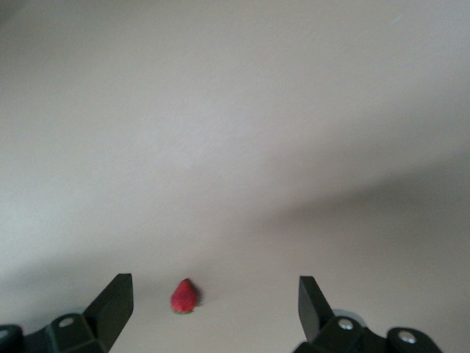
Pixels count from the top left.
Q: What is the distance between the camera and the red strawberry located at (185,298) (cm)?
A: The depth is 34.0 centimetres.
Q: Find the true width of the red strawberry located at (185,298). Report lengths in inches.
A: It's about 1.2 inches across.
